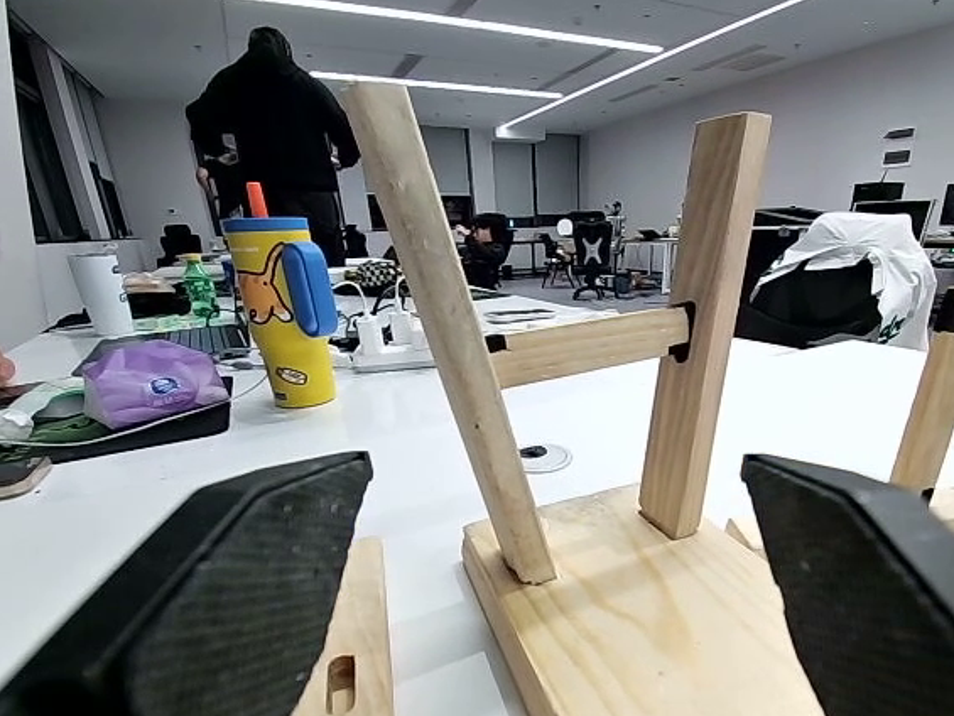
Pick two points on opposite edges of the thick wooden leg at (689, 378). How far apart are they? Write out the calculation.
True size ≈ 20.4 cm
Edge pixels: (662, 531), (736, 115)
Size in pixels = √((736 − 662)² + (531 − 115)²) = 423 px
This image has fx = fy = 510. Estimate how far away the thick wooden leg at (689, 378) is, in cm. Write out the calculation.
Distance from the camera = focal length × true size ÷ size in pixels = 510 × 20.4 ÷ 423 = 24.6 cm
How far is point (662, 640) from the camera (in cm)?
21.0
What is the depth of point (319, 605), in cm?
7.9
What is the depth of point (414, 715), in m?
0.212
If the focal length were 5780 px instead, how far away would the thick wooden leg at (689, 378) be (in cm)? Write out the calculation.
Distance from the camera = focal length × true size ÷ size in pixels = 5780 × 20.4 ÷ 423 = 278.8 cm
